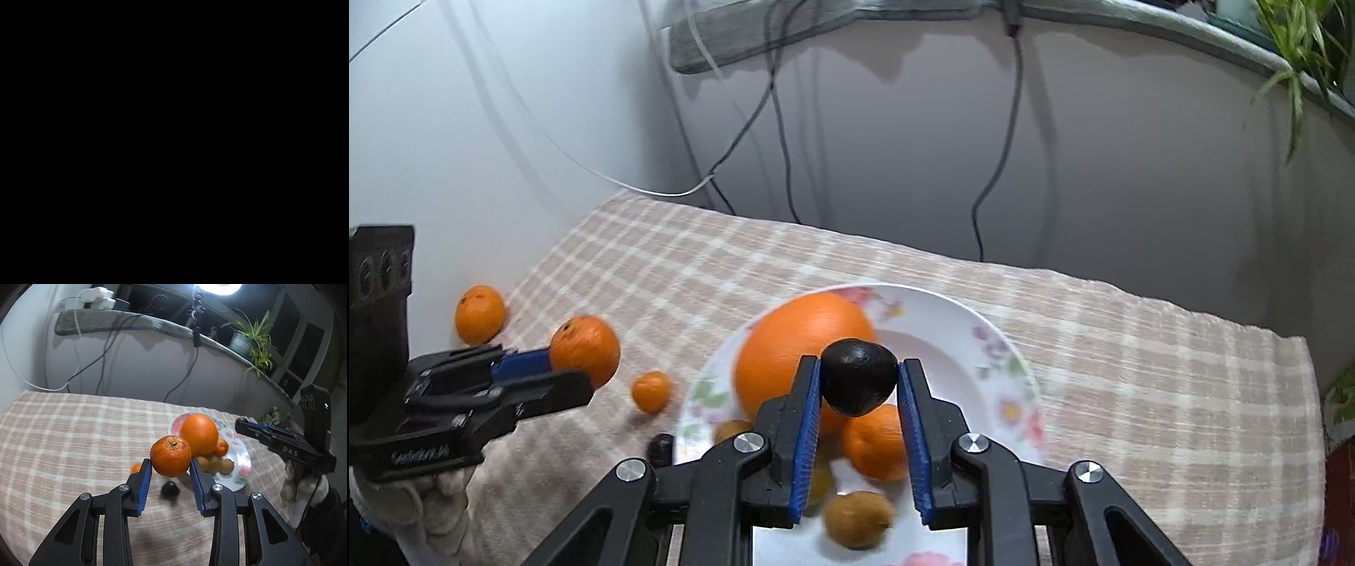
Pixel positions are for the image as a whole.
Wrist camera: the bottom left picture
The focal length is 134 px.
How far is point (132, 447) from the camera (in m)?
0.208
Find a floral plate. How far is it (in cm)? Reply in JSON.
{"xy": [244, 457], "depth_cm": 24.3}
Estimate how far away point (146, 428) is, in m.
0.248
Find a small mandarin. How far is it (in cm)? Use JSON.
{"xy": [221, 447], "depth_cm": 22.9}
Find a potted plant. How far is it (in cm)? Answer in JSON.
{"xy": [249, 338], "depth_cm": 40.4}
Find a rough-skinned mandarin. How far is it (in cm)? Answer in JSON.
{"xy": [170, 456], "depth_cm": 10.8}
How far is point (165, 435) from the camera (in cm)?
25.3
